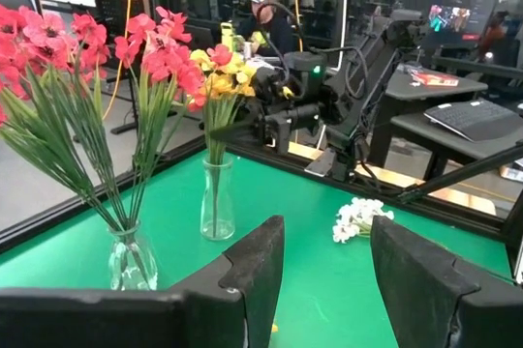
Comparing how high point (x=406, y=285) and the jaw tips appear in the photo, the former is lower.
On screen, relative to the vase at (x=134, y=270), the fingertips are higher.
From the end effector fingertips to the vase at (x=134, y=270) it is 14.8 inches.
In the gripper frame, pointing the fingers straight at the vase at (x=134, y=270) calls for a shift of 8.4 inches to the left and 7.7 inches down.
